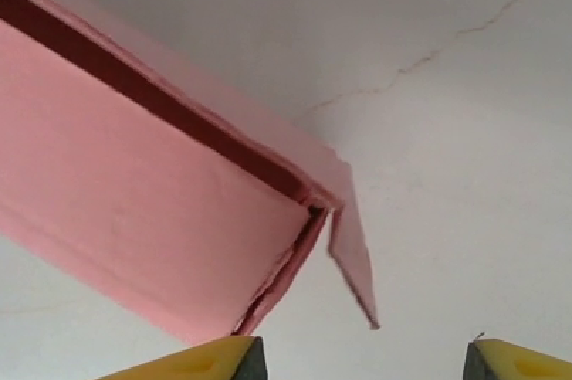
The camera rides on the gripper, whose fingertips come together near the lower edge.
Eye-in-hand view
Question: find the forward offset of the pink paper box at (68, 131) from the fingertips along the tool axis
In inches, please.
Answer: About 1.4 inches along the axis.

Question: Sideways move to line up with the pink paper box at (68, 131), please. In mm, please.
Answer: About 61 millimetres to the left, I think.

